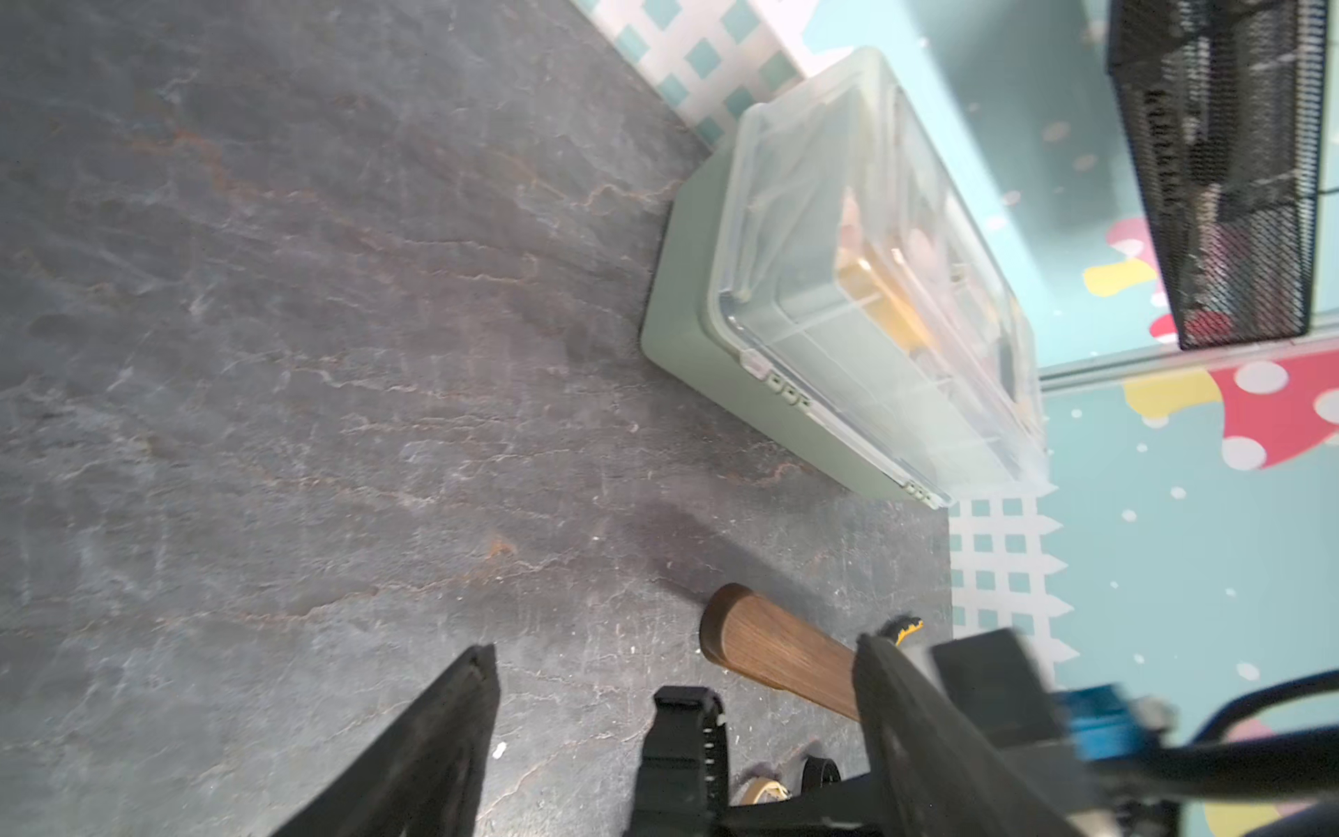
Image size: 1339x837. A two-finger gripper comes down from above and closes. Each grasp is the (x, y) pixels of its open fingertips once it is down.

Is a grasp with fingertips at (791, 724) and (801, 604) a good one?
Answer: Yes

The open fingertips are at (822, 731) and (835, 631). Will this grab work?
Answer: No

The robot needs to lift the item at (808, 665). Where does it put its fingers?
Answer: [[774, 713], [787, 602]]

